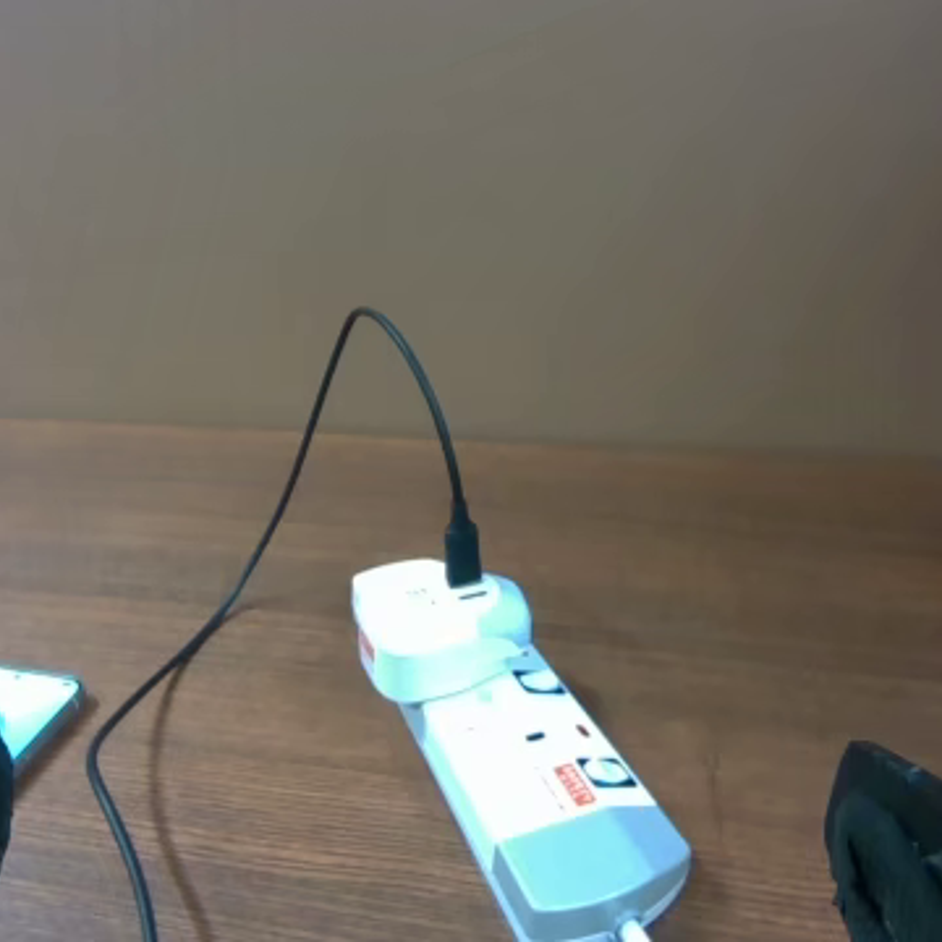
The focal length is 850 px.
* **gap fingertips the phone:** 33.5 centimeters
